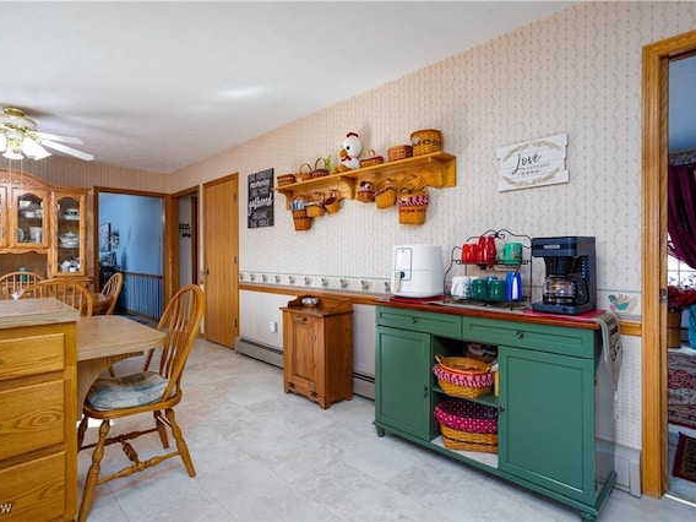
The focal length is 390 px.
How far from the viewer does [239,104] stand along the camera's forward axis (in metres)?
3.30

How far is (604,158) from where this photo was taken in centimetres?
201

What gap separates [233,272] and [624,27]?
4040 mm

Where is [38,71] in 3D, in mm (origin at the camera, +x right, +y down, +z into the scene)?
(-2118, -1294, 2599)

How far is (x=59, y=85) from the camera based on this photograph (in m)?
2.81

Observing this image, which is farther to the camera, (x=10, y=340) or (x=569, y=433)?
(x=569, y=433)

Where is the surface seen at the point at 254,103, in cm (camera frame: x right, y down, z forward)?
(-80, -134, 329)

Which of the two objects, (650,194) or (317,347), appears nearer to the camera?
(650,194)

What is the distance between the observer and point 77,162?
16.5 ft

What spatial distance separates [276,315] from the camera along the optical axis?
4.01m

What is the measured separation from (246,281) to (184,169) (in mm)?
2231

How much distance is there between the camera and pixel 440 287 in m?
2.38

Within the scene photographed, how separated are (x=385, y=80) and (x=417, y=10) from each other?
33.8 inches

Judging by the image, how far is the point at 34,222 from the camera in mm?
4346

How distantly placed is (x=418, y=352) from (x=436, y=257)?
57 centimetres

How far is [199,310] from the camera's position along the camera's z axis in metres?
1.84

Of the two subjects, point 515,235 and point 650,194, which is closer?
point 650,194

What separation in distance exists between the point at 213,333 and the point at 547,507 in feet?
13.8

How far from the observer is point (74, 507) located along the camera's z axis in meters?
1.49

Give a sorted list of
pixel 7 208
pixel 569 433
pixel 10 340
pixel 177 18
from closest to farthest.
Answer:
pixel 10 340 → pixel 569 433 → pixel 177 18 → pixel 7 208

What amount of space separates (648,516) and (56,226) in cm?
564

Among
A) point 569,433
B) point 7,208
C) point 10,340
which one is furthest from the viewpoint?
point 7,208

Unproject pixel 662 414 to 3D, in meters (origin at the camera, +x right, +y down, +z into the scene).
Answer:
(1.48, 0.73, 1.89)
